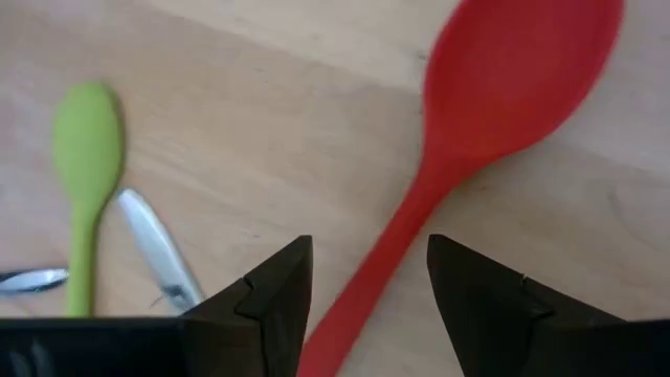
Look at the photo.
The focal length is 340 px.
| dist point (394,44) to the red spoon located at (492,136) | 50mm |
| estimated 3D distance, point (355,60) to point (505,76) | 54mm |
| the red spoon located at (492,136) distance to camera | 108mm |
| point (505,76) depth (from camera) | 107mm |
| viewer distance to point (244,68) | 148mm |
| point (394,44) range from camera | 125mm |
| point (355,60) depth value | 131mm |
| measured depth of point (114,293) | 186mm |
